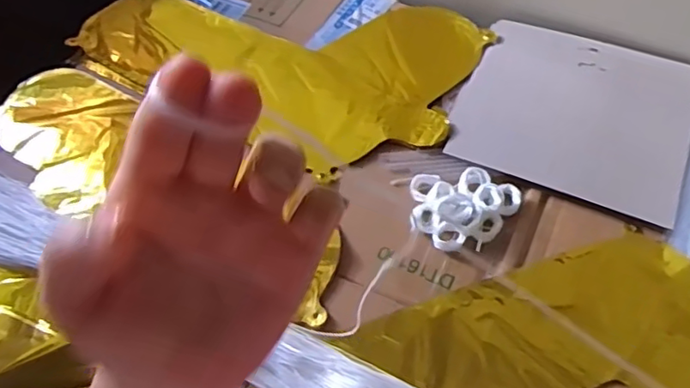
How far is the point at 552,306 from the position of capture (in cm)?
44.7

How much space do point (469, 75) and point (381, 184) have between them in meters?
0.16

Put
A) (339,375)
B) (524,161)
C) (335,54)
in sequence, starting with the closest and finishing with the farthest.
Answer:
(339,375), (524,161), (335,54)

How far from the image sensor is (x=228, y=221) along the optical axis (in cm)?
19.8

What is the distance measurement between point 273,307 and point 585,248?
1.110ft

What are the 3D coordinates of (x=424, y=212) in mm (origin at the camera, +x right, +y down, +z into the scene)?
(66, 15, 487)

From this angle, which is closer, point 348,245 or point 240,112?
point 240,112

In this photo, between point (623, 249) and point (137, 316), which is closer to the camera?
point (137, 316)

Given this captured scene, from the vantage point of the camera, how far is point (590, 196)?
19.80 inches

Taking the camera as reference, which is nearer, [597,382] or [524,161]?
[597,382]

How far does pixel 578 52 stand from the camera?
1.888 feet

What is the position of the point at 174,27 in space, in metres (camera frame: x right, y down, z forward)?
(-0.189, -0.184, 0.647)

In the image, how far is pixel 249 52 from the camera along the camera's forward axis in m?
0.61

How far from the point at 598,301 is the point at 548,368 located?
6.9 centimetres

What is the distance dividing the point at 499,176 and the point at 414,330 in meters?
0.16

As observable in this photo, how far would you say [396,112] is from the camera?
54.9 centimetres

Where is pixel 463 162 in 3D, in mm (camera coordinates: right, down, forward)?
(105, -28, 515)

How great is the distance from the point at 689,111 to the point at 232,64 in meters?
0.44

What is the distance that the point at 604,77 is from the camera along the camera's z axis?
558 mm

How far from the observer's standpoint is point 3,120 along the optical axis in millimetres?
570

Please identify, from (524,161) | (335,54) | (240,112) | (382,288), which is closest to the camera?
(240,112)

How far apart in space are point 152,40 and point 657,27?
0.54 metres

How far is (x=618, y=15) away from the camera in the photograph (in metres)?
0.61
